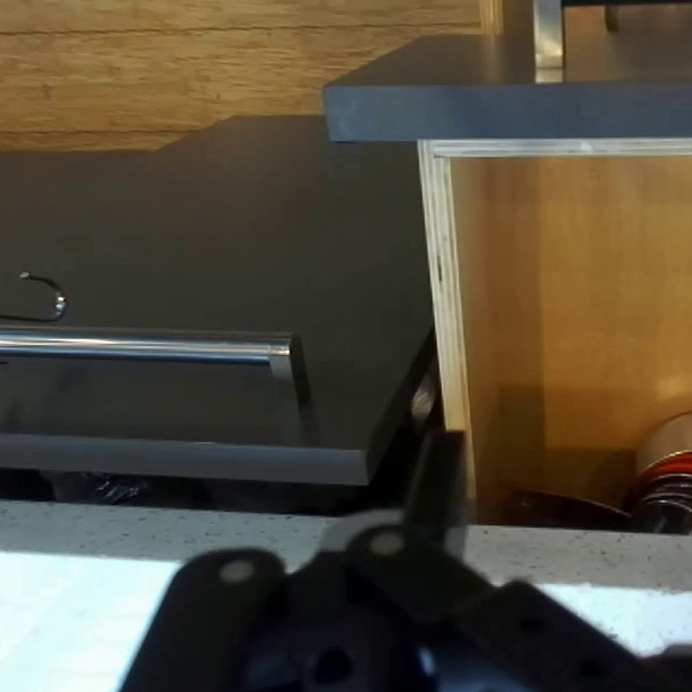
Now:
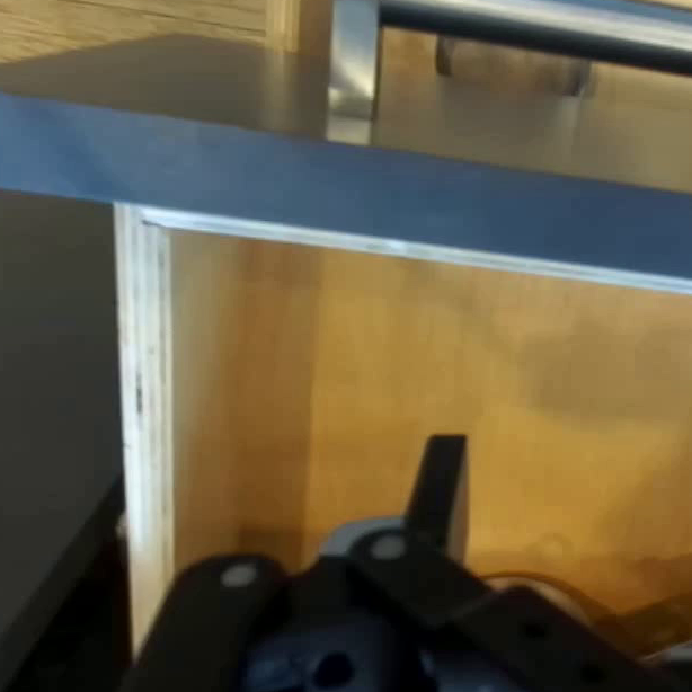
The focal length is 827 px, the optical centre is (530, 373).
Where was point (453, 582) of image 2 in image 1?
on the gripper
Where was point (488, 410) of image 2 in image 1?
[668, 278]
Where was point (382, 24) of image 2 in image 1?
[563, 5]
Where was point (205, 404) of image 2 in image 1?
[472, 282]
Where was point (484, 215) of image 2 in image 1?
[635, 114]
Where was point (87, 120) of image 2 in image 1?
[409, 95]
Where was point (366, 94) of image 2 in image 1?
[557, 52]
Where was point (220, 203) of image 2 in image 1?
[481, 131]
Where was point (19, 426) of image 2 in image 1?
[348, 328]
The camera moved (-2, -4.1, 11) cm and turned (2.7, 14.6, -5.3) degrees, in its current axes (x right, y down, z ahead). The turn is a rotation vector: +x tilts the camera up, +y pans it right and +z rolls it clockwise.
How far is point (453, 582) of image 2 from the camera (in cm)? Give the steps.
In image 1: it moves with the camera, so can't triangulate
Estimated depth ≈ 10.6 cm
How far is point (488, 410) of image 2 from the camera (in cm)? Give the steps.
In image 1: (668, 278)
Lens distortion: small
Without the rotation = (668, 278) rotated by (-2.7, -14.6, 5.3) degrees = (462, 322)
Shift in y = 322 - 410 = -88 px
Pixels from centre = 322 - 373 = -51 px
Depth = (focal length * move down - pixels from centre * move ahead) / shift = (827 * (-4.1) - (-51) * 11) / (-88) = (-3390.7 - (-561)) / (-88) = -2829.7 / (-88) = 32.2 cm
